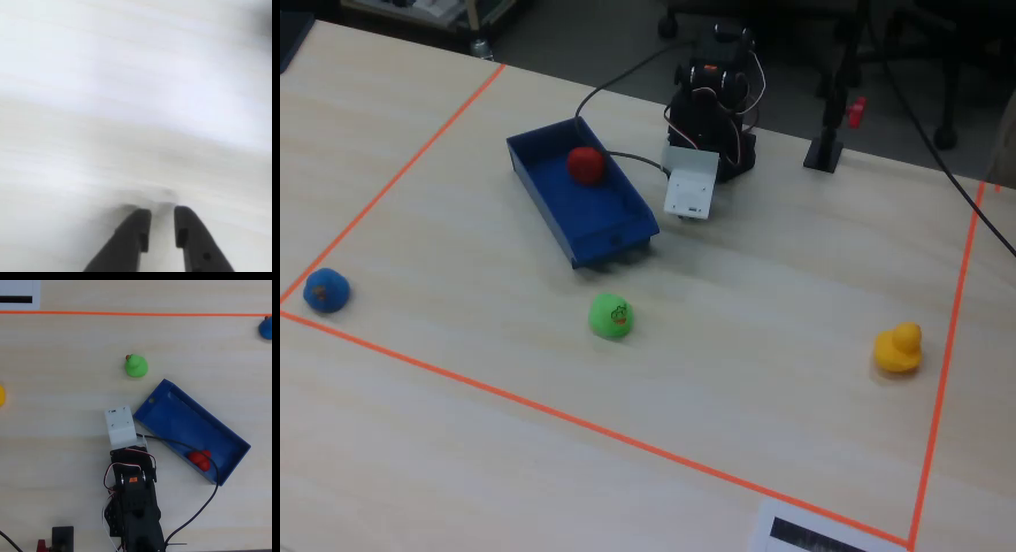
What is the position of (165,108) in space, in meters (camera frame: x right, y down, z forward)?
(0.014, -0.013, 0.124)

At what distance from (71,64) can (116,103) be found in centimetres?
2.8

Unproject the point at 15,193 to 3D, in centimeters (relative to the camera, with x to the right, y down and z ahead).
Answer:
(-5.7, 2.7, 11.9)

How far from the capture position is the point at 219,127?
0.13m

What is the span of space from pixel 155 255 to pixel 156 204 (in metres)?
0.02

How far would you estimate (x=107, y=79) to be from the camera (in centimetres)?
12.2

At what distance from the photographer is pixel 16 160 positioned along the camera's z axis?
0.12 m

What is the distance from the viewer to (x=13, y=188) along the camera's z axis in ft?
0.39

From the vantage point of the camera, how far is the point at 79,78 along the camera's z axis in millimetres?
121

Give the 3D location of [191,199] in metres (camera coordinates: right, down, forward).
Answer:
(0.027, 0.031, 0.127)

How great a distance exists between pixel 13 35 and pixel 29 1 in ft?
0.06

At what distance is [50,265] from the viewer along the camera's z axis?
0.12 meters

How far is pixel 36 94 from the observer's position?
11.9 cm

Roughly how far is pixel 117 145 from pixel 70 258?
58 mm

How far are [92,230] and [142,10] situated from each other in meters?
0.11

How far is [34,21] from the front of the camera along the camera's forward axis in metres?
0.12

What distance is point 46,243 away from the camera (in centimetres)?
12.0

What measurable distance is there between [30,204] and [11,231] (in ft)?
0.05
